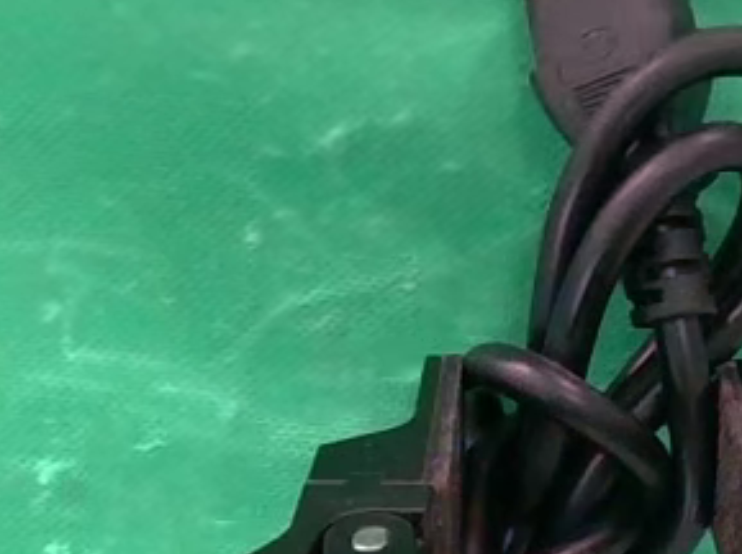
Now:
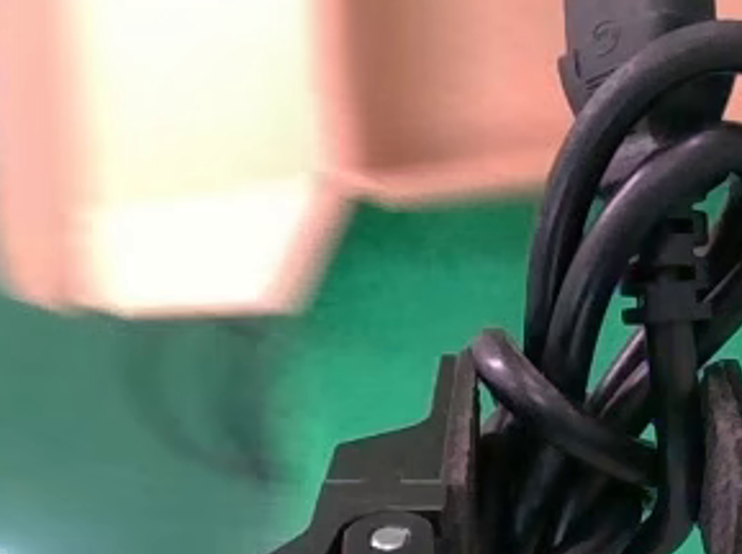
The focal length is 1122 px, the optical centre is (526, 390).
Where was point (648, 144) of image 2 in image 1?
moved
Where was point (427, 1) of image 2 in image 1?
out of view
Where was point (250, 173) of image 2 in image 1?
out of view
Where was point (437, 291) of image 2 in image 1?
out of view
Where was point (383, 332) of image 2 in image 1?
out of view
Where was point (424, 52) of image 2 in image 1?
out of view
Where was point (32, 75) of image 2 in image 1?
out of view
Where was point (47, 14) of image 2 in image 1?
out of view
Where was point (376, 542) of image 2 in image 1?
on the gripper
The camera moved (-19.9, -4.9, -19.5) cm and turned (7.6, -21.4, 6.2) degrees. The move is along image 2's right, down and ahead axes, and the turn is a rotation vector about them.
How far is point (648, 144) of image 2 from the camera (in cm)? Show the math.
Match in image 1: it moved, so can't triangulate
Depth: about 15.4 cm
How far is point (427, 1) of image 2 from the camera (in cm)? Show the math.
Match in image 1: out of view, so can't triangulate
Depth: about 43.9 cm
